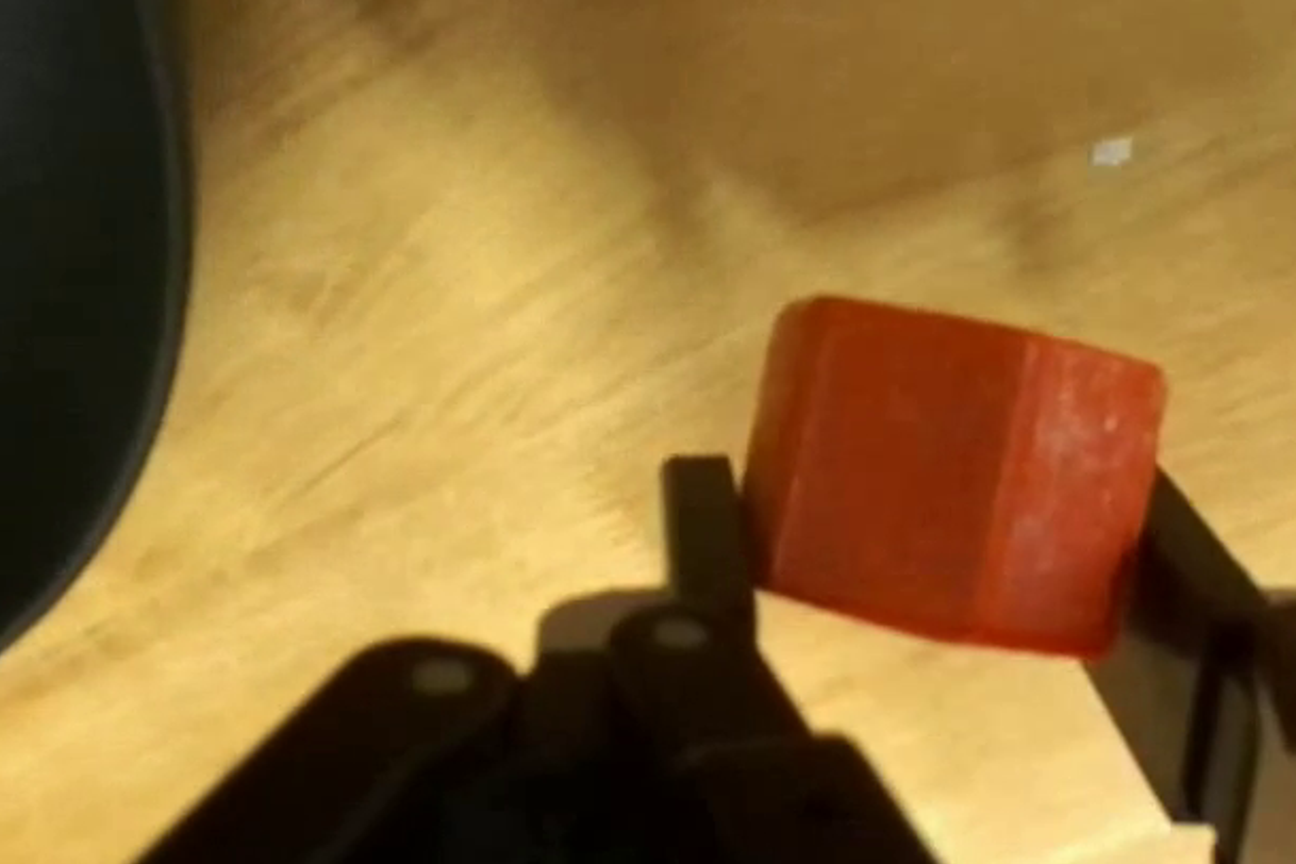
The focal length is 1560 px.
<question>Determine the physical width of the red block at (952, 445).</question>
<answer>3.8 cm</answer>
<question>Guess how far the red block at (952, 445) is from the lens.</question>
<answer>14.6 cm</answer>
